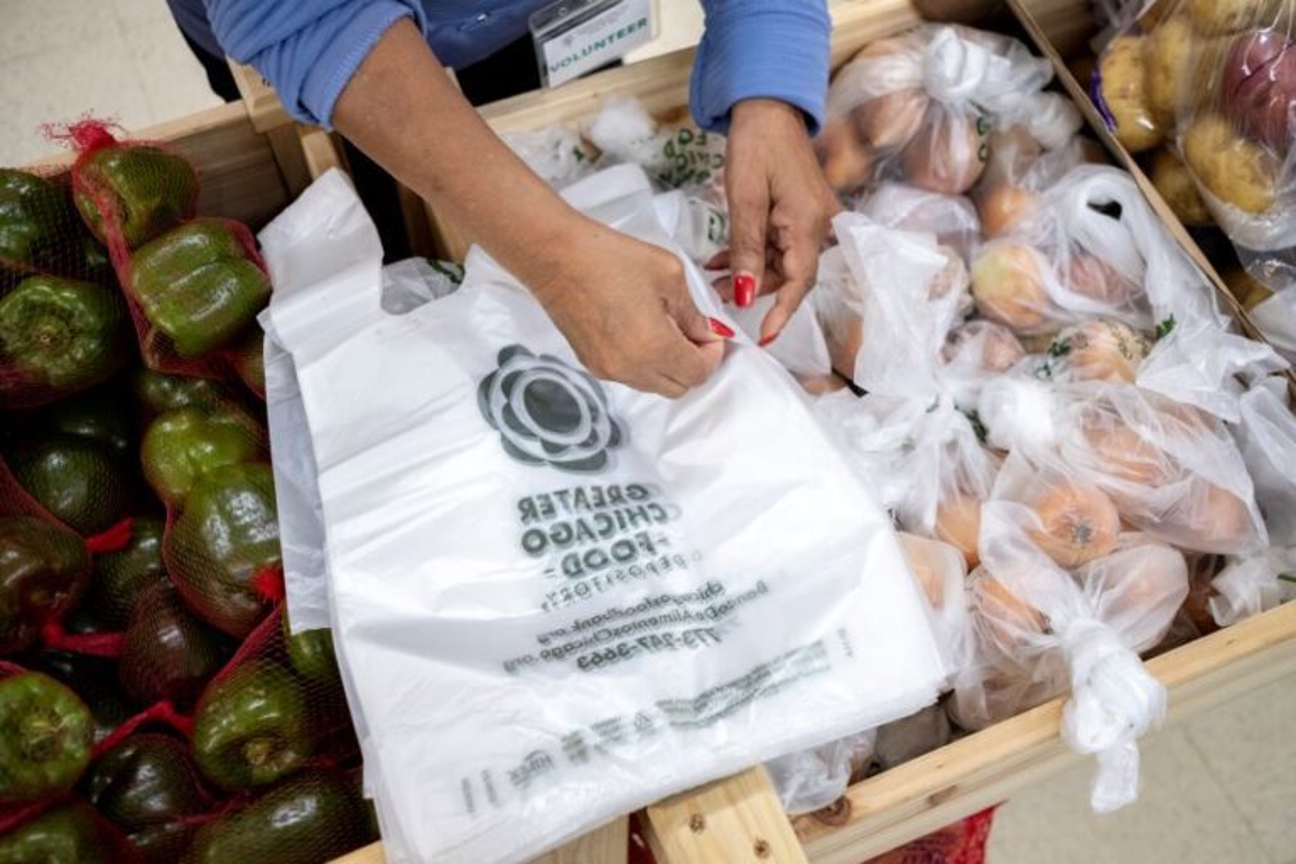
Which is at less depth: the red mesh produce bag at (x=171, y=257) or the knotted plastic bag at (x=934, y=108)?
the red mesh produce bag
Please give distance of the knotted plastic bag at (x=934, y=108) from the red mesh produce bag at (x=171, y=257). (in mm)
553 millimetres
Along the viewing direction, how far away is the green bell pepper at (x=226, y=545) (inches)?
37.6 inches
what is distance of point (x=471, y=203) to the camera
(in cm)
90.7 centimetres
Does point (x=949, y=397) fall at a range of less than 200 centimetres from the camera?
yes
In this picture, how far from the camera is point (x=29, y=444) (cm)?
104.7 centimetres
